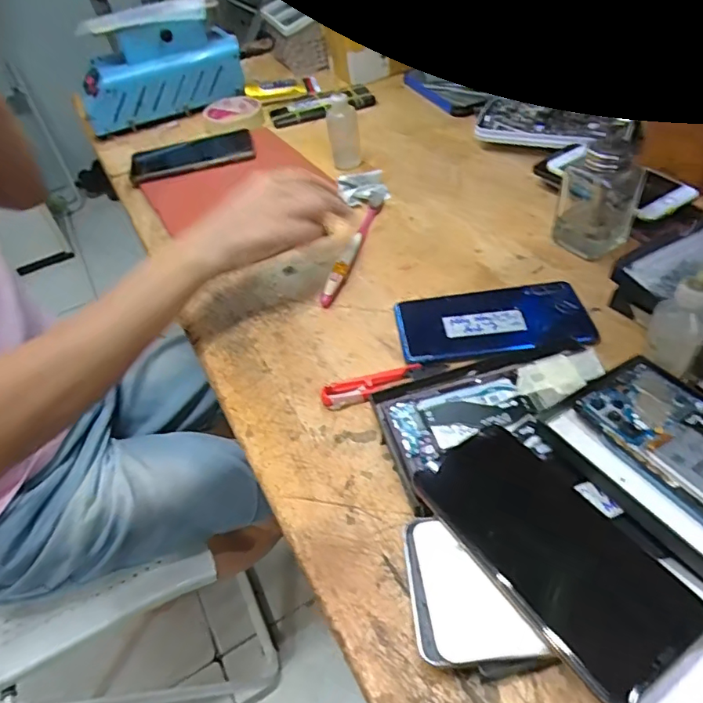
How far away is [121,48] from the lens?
2.333 feet

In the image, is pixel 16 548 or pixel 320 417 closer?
pixel 320 417

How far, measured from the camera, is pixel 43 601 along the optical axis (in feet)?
1.948

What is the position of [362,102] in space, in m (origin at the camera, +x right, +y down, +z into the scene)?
(0.015, -0.347, 0.740)

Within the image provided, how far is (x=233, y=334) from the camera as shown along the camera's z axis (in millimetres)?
475

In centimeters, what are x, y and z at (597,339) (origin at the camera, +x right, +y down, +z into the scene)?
(19.5, -0.9, 42.3)

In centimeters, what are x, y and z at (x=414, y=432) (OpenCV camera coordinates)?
(4.3, 5.5, 36.6)

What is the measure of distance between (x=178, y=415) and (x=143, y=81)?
450 millimetres

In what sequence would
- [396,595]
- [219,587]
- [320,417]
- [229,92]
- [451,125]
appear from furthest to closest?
[219,587] > [229,92] > [451,125] > [320,417] > [396,595]

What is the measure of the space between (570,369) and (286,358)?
0.221 metres

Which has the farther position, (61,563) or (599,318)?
(61,563)

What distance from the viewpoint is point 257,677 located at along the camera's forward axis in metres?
0.892

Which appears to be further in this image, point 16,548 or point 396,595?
point 16,548

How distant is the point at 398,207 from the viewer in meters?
0.579

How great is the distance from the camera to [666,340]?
35.0 centimetres

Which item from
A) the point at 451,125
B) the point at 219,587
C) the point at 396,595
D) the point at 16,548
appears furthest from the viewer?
the point at 219,587

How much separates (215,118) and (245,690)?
892mm

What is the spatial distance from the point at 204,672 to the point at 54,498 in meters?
0.512

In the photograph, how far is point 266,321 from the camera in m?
0.478

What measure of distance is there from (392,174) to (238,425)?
366 mm

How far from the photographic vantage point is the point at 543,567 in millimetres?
516

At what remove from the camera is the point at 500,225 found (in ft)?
1.765

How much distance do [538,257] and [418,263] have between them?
0.365ft
